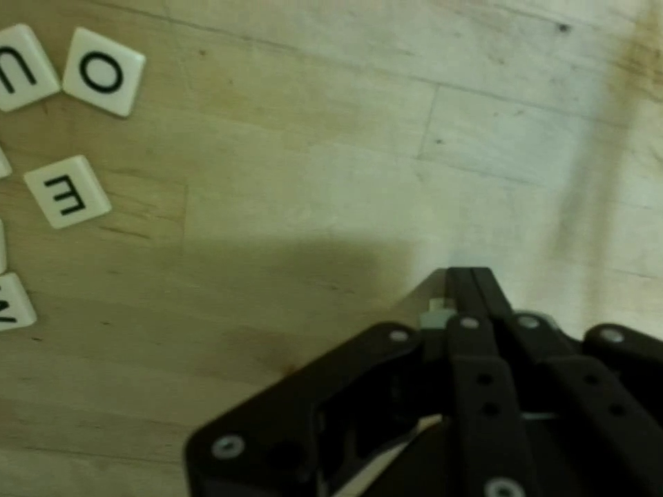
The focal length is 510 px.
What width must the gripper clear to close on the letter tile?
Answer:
2.0 cm.
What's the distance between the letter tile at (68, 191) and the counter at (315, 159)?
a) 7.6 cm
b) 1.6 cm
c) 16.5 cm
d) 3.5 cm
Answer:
a)
